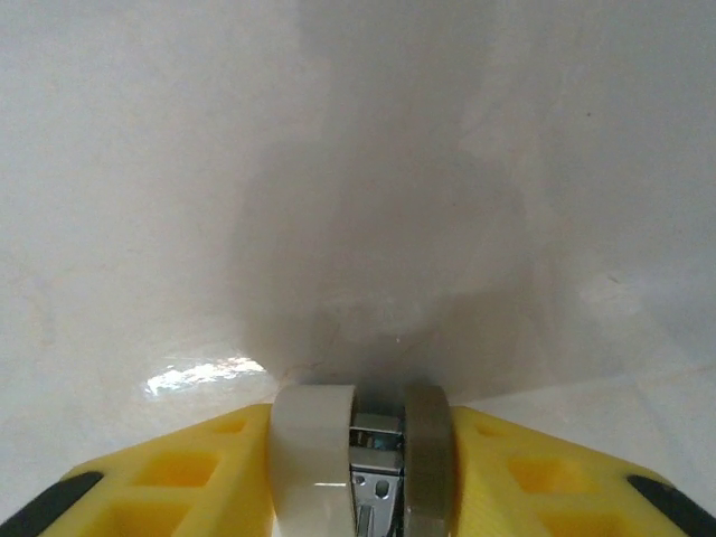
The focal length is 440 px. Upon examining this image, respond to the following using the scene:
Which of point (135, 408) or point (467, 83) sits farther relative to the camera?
point (135, 408)

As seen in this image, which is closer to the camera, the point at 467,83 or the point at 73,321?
the point at 467,83

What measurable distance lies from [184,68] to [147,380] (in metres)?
0.071

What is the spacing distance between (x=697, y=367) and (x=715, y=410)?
0.046 ft

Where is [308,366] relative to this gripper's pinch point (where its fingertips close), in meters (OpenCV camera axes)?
(-0.012, -0.012, 0.004)

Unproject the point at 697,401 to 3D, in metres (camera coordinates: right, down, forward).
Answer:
(0.075, 0.029, 0.096)

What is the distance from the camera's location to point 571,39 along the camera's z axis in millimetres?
65

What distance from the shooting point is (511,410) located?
0.329 feet

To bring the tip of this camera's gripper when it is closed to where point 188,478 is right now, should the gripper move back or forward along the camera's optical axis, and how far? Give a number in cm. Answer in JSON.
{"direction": "back", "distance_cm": 2.3}

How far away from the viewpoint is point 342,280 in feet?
0.285

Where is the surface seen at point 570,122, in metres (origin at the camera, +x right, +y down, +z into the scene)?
(0.035, -0.024, 0.071)

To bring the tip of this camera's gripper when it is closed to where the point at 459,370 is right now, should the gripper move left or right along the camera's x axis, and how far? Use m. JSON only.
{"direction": "right", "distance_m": 0.021}

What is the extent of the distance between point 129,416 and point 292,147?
8.1 cm

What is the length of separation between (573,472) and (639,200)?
47mm

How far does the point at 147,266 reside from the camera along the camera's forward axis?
0.088 meters

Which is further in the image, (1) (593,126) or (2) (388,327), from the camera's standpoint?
(2) (388,327)

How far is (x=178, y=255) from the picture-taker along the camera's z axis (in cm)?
8.7

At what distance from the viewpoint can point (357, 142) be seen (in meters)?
0.074

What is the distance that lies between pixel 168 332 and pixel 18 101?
1.99 inches

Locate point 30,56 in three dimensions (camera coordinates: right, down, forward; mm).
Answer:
(-53, -34, 71)

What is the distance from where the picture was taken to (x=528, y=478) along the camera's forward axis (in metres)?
0.070

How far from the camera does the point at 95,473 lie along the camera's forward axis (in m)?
0.063

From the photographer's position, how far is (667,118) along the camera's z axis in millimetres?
69

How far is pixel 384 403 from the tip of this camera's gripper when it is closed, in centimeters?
0.9

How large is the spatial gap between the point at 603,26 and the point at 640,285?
47mm
